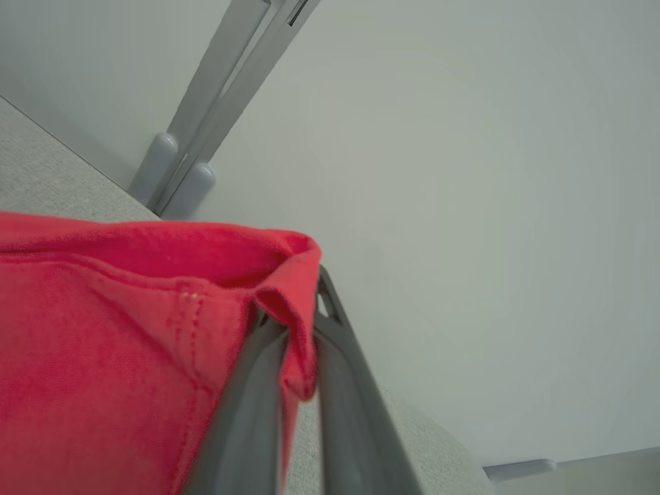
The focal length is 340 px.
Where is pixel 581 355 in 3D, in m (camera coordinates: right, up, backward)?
(0.437, -0.188, -0.640)

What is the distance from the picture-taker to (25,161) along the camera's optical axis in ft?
0.672

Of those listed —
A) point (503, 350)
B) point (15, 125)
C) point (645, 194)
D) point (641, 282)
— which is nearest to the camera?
point (15, 125)

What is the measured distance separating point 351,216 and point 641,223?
37.5 cm

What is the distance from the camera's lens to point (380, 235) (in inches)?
21.22

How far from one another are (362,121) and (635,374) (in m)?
0.670

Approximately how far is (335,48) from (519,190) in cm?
29.3

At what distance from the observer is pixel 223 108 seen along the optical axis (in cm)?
44.6

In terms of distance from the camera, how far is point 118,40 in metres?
0.403

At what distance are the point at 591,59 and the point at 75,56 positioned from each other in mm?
625

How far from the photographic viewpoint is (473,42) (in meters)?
0.374

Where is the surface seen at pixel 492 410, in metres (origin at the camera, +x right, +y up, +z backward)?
(0.348, -0.352, -0.774)

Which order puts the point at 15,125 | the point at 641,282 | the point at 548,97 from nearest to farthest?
1. the point at 15,125
2. the point at 548,97
3. the point at 641,282

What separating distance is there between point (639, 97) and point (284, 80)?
1.283ft

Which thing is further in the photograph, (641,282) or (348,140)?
(641,282)

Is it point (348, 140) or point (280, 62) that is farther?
point (348, 140)

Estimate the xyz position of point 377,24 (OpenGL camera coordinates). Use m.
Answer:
(0.051, 0.241, -0.371)

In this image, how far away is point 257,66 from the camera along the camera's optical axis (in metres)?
0.409

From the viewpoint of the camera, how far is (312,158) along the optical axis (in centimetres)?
47.5

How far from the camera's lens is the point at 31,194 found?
19.4 cm

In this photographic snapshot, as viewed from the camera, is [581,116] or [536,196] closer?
[581,116]

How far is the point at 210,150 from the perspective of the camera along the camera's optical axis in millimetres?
487

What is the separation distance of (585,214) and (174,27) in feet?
1.885
